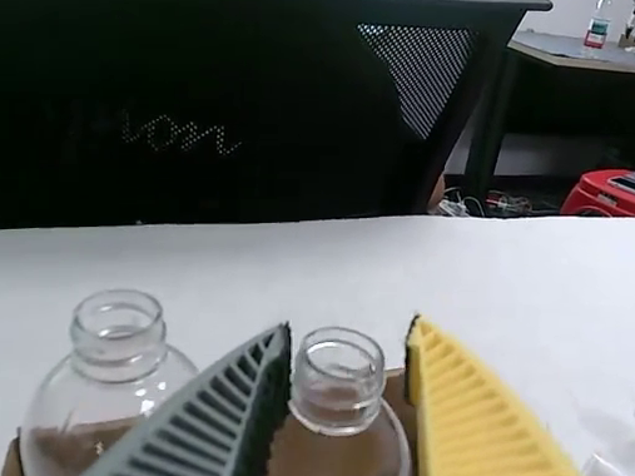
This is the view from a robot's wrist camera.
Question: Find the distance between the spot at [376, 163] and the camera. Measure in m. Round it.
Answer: 0.60 m

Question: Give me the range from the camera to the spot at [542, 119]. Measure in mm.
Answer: 2542 mm

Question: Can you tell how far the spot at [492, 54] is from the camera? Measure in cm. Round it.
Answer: 52 cm

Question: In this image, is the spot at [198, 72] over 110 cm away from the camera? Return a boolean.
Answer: False

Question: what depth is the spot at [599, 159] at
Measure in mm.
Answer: 2590 mm

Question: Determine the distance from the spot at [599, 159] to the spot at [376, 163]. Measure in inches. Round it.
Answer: 93 in

